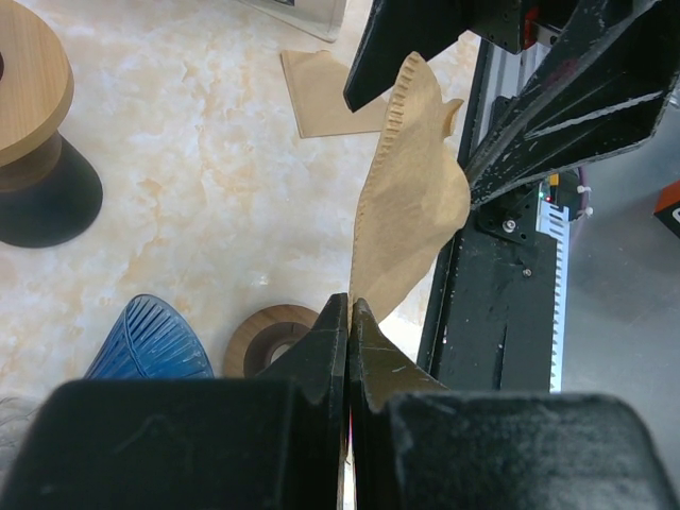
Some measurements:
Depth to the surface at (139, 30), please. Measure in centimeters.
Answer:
42
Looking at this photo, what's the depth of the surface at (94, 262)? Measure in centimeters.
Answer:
33
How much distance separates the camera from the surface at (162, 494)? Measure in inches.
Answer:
1
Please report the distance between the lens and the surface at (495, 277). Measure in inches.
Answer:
17
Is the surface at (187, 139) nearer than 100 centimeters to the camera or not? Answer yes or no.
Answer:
Yes.
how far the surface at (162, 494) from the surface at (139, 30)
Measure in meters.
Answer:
0.51
